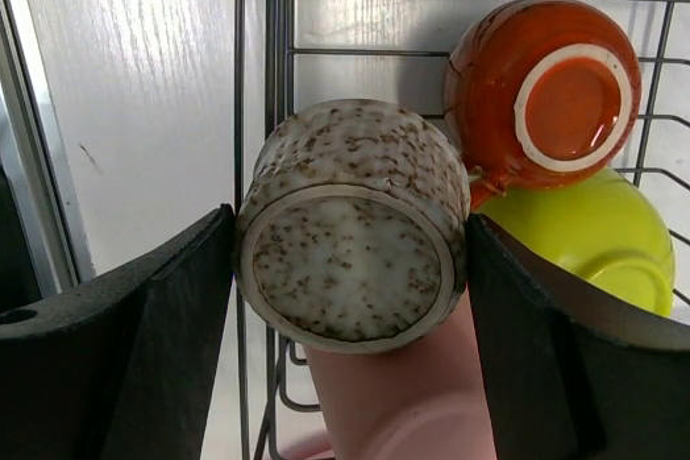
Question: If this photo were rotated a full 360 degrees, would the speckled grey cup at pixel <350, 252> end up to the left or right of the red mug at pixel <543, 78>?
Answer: left

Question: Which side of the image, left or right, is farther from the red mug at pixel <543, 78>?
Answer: left

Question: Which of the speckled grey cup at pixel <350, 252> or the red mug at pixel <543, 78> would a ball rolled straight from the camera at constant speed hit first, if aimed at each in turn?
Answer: the speckled grey cup

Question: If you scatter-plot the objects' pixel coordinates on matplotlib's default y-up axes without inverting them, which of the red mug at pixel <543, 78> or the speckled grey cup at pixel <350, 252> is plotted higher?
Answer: the speckled grey cup

